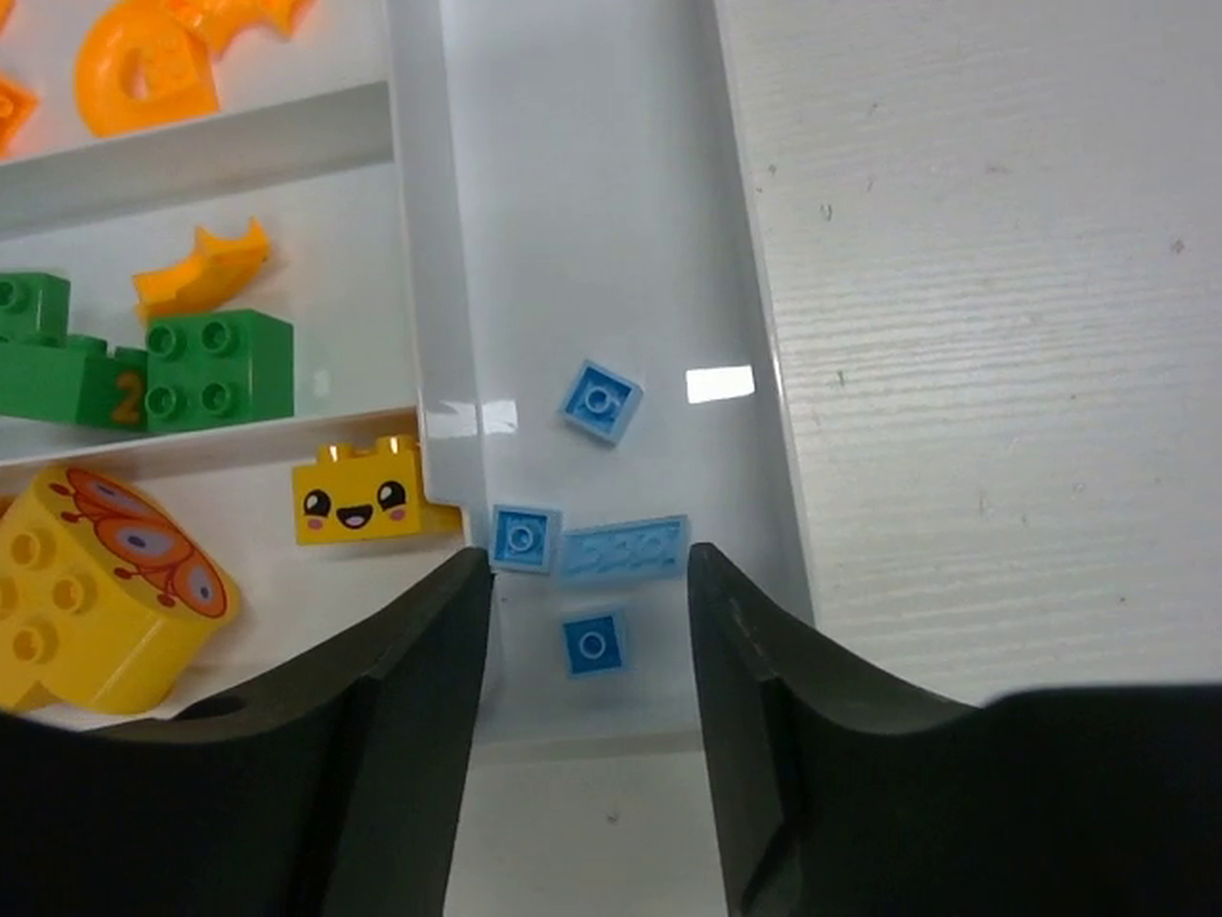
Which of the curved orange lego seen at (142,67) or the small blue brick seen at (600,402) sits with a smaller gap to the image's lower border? the small blue brick
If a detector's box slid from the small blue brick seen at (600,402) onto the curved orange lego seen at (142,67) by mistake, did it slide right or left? left
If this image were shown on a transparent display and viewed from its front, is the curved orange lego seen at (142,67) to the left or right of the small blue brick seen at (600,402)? left
